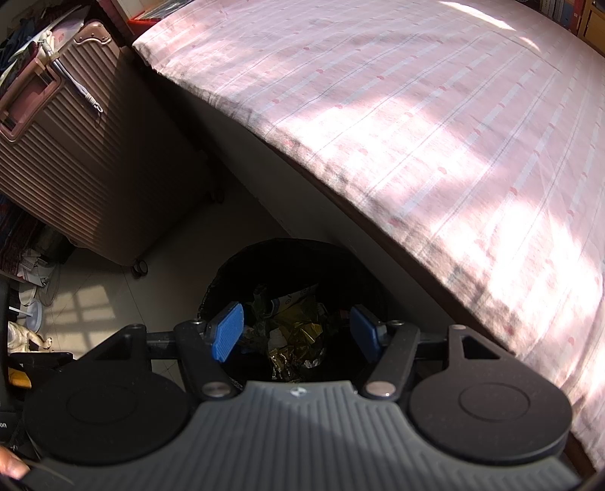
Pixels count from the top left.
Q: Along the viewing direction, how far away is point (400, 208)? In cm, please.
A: Around 14.6 centimetres.
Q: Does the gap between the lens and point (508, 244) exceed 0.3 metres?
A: No.
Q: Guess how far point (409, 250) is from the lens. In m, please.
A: Around 0.138 metres.
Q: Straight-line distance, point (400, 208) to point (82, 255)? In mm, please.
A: Around 1475 millimetres.
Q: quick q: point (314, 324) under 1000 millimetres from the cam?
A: Yes.
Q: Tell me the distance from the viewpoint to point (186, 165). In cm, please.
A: Around 80.6 centimetres.
